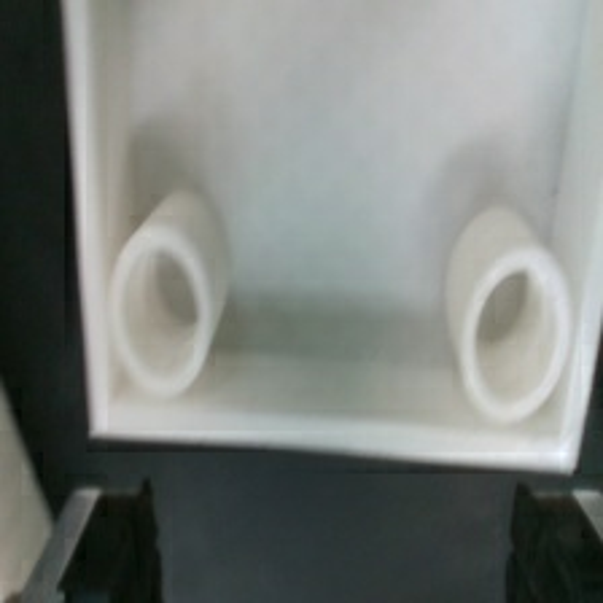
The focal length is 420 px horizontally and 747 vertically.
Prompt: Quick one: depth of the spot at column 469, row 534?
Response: 20 centimetres

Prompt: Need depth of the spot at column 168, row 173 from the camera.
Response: 17 centimetres

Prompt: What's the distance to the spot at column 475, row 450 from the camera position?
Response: 18 centimetres

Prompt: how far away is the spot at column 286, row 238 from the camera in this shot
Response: 18 centimetres

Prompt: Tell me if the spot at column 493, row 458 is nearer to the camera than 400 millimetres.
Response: Yes

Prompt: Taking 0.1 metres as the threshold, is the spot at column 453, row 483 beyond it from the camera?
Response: Yes

